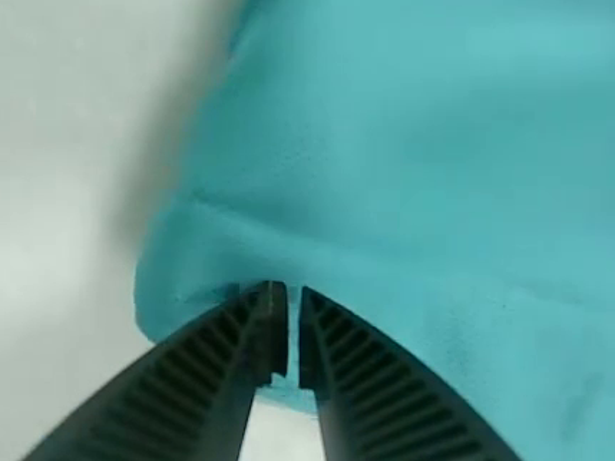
### How far away from the viewer does the point at x=575, y=132 sit? Use a full sentence.
Along the camera's viewing axis, the point at x=575, y=132 is 0.149m out.

### How far away from the viewer does the point at x=106, y=453 sit? Use a full sentence.
Along the camera's viewing axis, the point at x=106, y=453 is 0.087m out.

### How far away from the viewer does the point at x=605, y=125 sit? Use a full sentence.
Along the camera's viewing axis, the point at x=605, y=125 is 0.150m out.

### How far away from the viewer does the point at x=502, y=35 sit? Use a full sentence.
Along the camera's viewing axis, the point at x=502, y=35 is 0.140m out.

### How far away from the viewer does the point at x=601, y=289 sit? Use a full sentence.
Along the camera's viewing axis, the point at x=601, y=289 is 0.160m out.

